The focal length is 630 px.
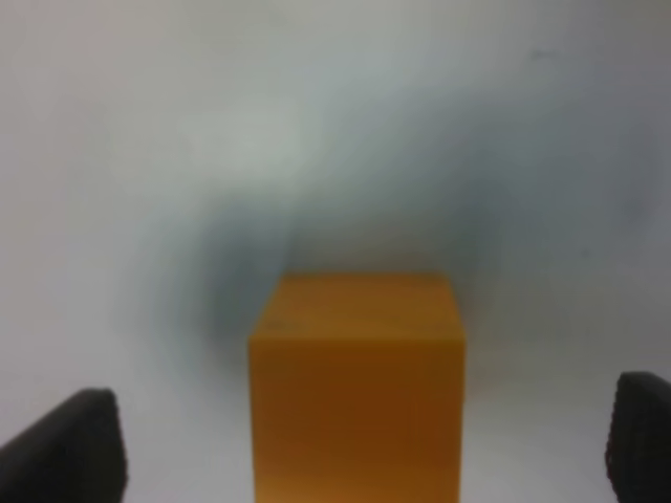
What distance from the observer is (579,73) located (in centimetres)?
13.5

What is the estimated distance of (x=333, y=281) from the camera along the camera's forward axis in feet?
0.48

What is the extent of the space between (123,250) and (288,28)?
0.07 m

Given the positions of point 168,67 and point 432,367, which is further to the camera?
point 168,67

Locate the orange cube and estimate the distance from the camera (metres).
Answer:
(356, 388), 0.115 metres

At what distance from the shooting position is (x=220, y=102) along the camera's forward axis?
5.63 inches

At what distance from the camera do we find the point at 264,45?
14.0cm

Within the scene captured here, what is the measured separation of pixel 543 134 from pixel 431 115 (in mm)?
25

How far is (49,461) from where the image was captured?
3.67 inches

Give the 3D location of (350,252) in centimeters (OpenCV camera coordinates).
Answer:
(0.4, -0.1, 14.8)

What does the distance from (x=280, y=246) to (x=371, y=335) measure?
0.139ft

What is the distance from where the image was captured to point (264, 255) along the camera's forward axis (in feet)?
0.49

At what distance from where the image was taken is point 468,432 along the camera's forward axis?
6.10 inches

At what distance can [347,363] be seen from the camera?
0.12 metres

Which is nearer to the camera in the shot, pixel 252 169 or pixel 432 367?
pixel 432 367

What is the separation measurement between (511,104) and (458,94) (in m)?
0.01

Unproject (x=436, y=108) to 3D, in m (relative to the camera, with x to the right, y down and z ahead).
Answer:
(0.023, -0.032, 0.139)

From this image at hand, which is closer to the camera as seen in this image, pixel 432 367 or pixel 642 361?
pixel 432 367
